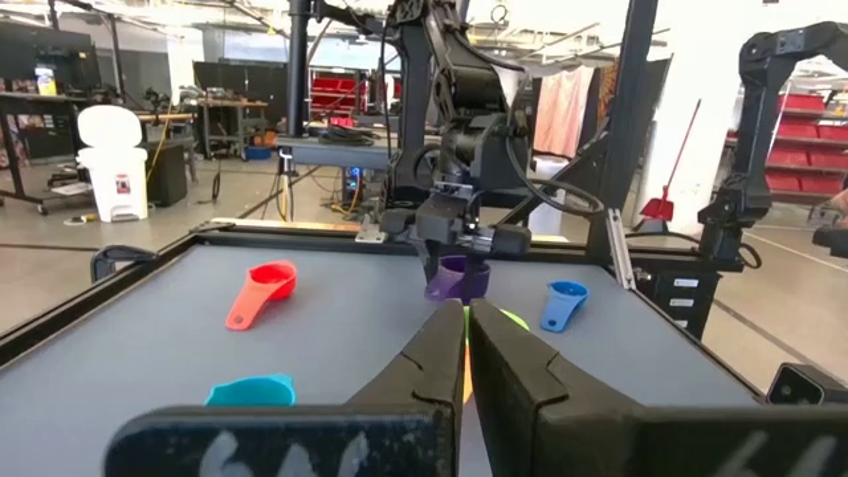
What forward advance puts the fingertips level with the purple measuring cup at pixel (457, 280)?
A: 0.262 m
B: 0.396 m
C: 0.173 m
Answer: B
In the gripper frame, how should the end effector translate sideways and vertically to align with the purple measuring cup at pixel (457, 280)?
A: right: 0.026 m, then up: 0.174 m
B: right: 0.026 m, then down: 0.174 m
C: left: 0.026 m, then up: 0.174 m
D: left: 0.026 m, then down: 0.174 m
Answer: B
